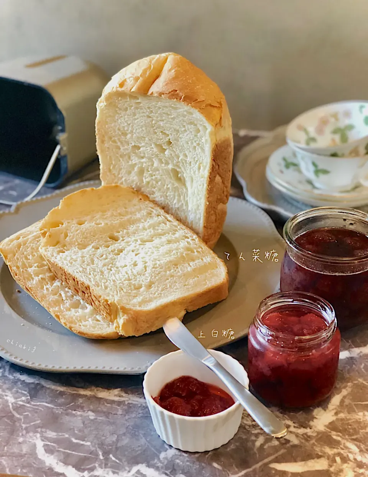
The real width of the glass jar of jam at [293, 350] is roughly 2.3 inches.
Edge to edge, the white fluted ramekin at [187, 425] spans 2.5 inches.
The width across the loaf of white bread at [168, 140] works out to 4.5 inches.
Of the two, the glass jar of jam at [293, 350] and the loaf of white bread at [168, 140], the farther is the loaf of white bread.
